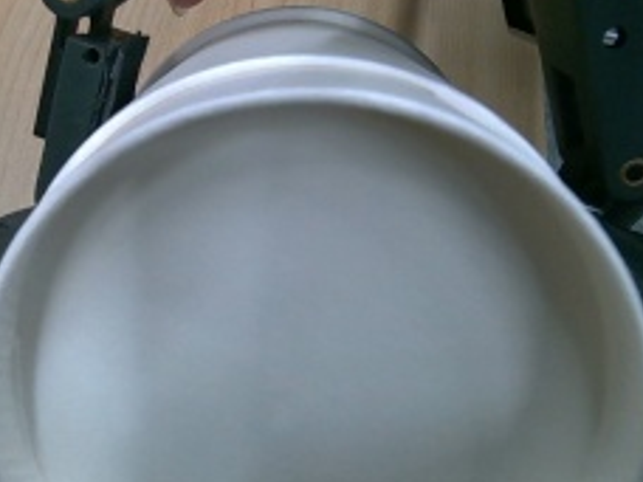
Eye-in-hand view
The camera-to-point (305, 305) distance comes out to 7.2 centimeters.
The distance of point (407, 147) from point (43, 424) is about 5.4 centimeters.
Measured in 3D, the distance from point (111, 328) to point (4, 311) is 1.2 centimeters.
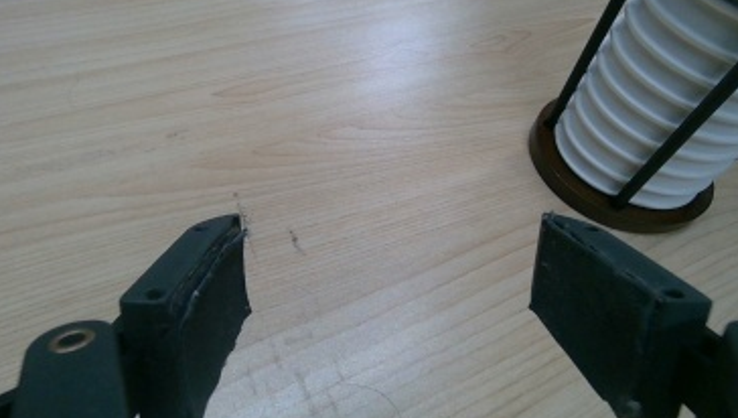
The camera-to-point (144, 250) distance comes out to 20.5 centimeters.
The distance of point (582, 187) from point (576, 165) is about 1.3 centimeters.
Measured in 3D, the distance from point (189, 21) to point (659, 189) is 32.1 centimeters.
